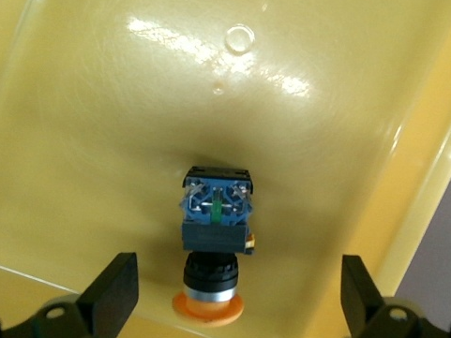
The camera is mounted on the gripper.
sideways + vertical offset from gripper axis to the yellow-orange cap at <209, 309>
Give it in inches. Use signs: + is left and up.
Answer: (+0.8, -1.4)
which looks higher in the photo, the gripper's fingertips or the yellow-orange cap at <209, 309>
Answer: the gripper's fingertips
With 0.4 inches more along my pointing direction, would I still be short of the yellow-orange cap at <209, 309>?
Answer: yes
